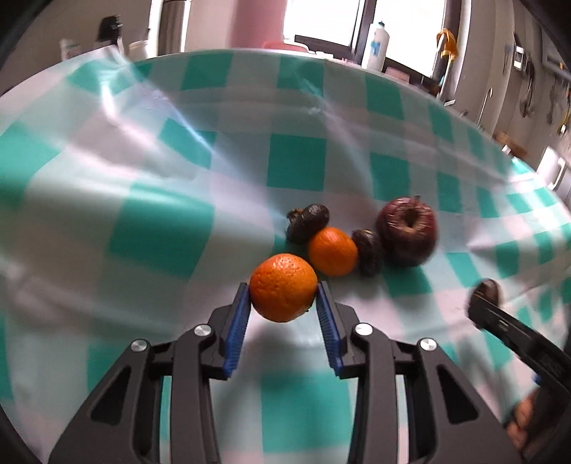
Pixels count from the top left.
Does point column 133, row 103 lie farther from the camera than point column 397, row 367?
yes
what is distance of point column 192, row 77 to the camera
19 centimetres
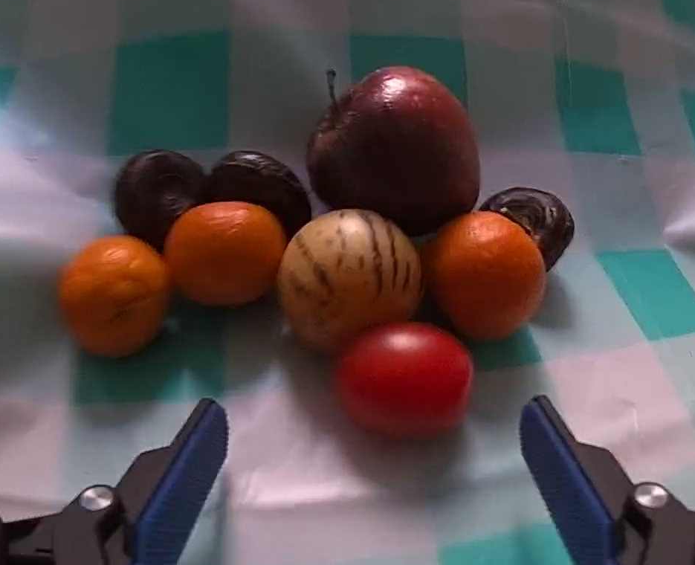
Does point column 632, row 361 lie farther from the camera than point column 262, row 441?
yes
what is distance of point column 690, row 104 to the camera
23 centimetres
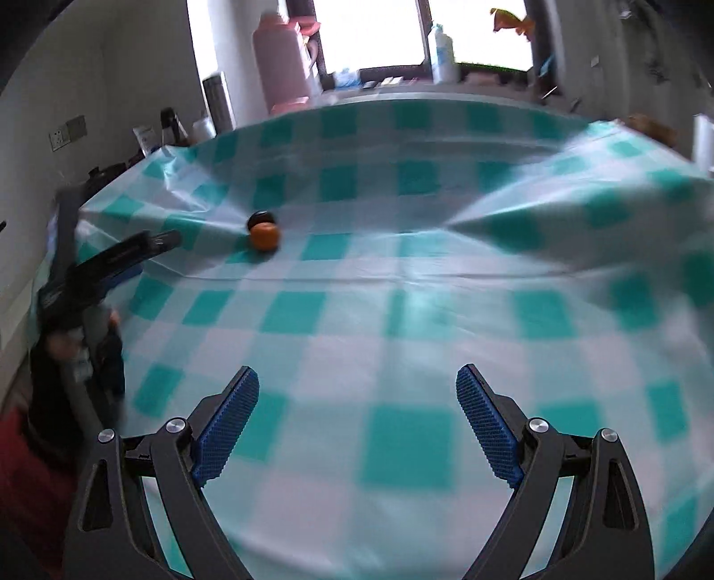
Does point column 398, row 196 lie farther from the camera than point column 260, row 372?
yes
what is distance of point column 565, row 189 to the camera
23 centimetres
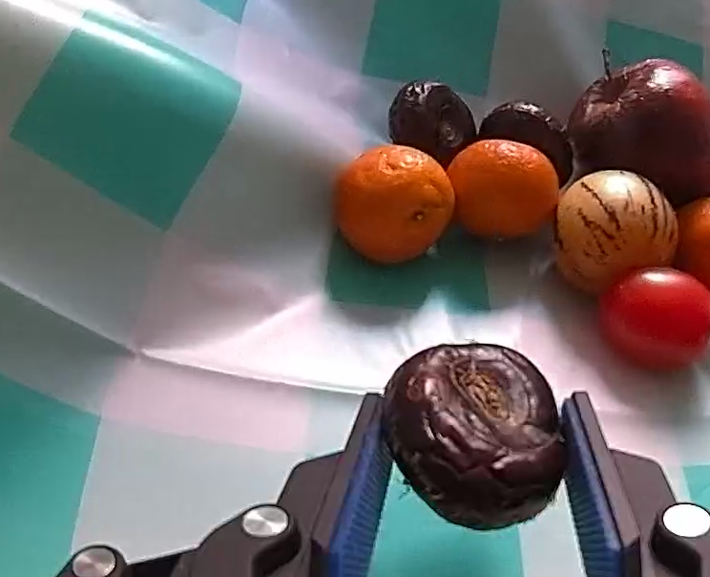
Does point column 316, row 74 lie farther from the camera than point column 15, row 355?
yes
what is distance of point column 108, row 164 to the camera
15 centimetres
